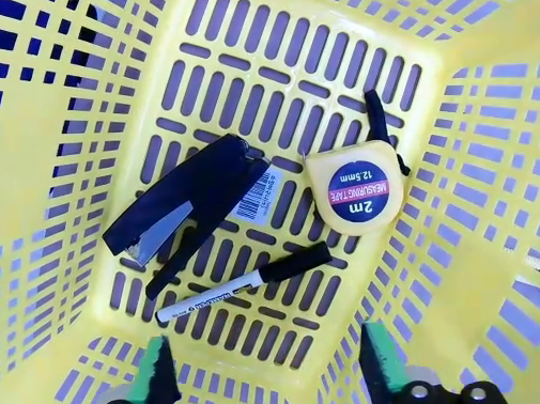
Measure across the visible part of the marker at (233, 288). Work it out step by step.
Actual size ≈ 13.5 cm
Edge pixels: (157, 319), (329, 250)
Apparent size = sqrt((329 - 157)^2 + (319 - 250)^2) = 185 px
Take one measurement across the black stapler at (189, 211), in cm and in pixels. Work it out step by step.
Actual size ≈ 4.5 cm
Edge pixels: (158, 182), (211, 232)
Apparent size = sqrt((211 - 158)^2 + (232 - 182)^2) = 73 px
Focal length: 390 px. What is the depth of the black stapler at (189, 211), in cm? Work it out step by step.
Depth = focal length * actual size / apparent size = 390 * 4.5 / 73 = 24.0 cm
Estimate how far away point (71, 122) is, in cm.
18.0
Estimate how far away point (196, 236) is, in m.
0.242
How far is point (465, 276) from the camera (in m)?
0.165
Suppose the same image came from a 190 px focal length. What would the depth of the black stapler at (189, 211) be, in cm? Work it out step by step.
Depth = focal length * actual size / apparent size = 190 * 4.5 / 73 = 11.7 cm
